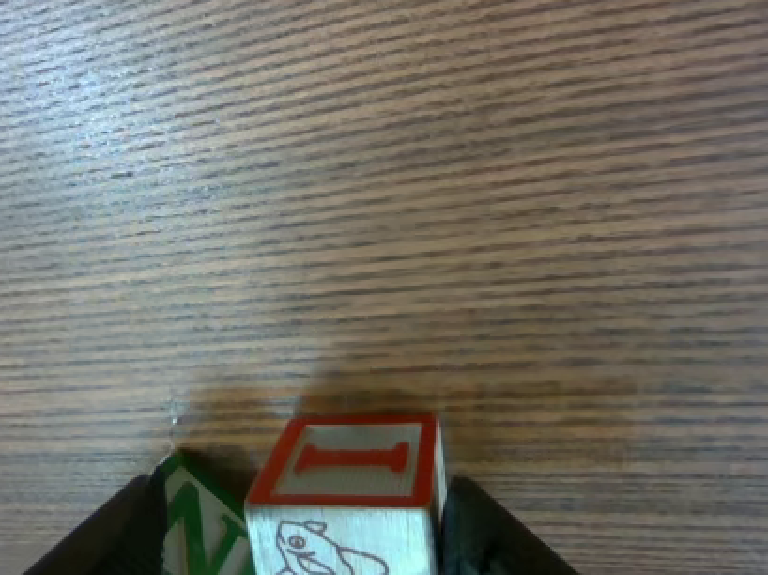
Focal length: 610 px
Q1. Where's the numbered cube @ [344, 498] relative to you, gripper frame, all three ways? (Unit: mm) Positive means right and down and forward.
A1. [+6, -2, -1]

